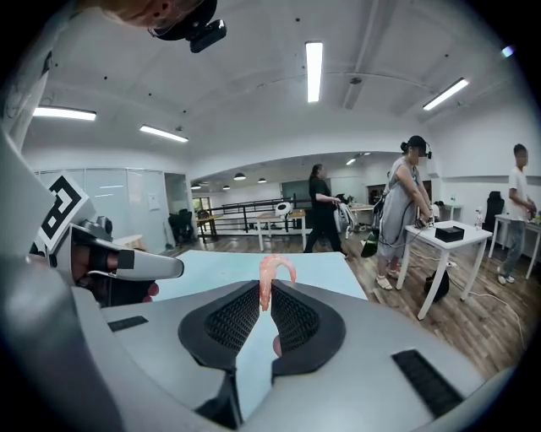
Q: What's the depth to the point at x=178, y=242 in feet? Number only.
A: 10.8
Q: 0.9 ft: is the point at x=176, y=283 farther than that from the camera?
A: Yep
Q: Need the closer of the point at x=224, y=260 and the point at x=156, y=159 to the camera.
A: point at x=224, y=260
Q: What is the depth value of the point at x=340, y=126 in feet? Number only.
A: 8.4
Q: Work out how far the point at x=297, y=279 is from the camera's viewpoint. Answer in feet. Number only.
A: 1.7
